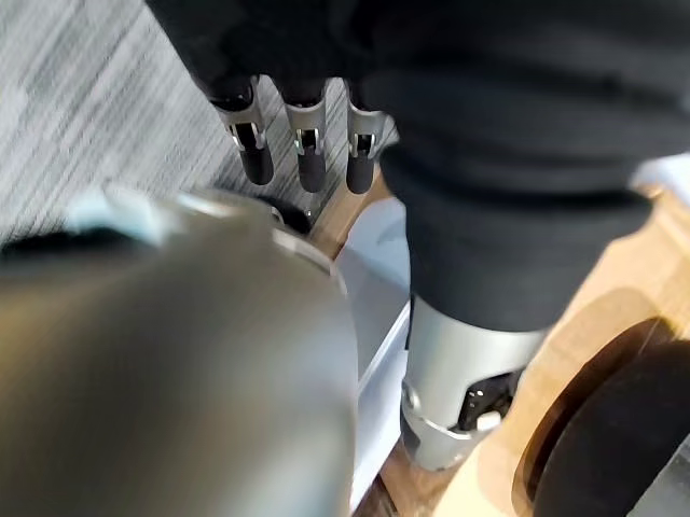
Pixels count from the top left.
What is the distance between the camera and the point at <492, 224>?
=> It's about 6.6 cm away.
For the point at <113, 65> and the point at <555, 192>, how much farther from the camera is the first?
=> 50.9 cm more distance.
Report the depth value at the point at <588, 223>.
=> Approximately 5.9 cm.
